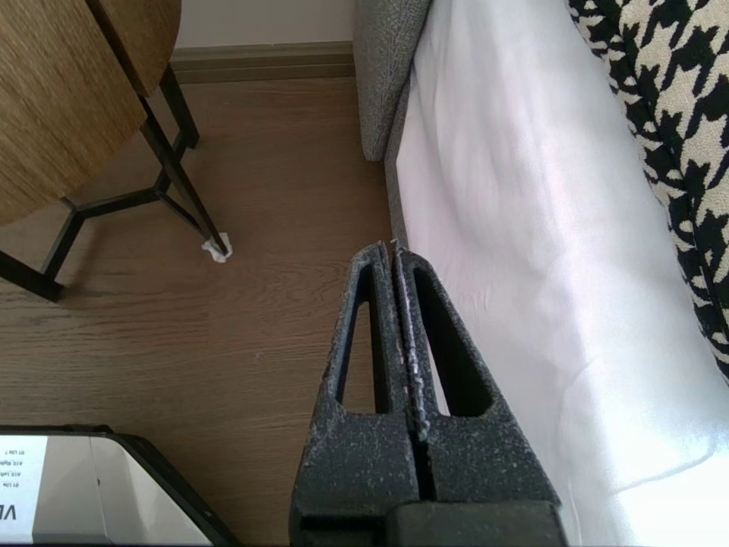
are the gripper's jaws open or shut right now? they're shut, or very nearly so.
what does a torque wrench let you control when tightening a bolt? how much turning force you apply
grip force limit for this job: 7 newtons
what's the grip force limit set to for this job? it's set to 7 newtons.
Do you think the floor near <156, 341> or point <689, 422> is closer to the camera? Point <689, 422>.
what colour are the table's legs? they're black or very dark.
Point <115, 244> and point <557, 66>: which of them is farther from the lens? Point <115, 244>.
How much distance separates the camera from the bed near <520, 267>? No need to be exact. 26 cm.
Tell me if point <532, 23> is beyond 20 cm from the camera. Yes.
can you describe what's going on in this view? a dark gripper is pointing out over a wood-look floor beside what looks like a bed with a pale, shiny cover. there's a round wooden table with a metal frame on the left, and a houndstooth fabric item on the right. part of a device with a printed label shows in the bottom left corner.
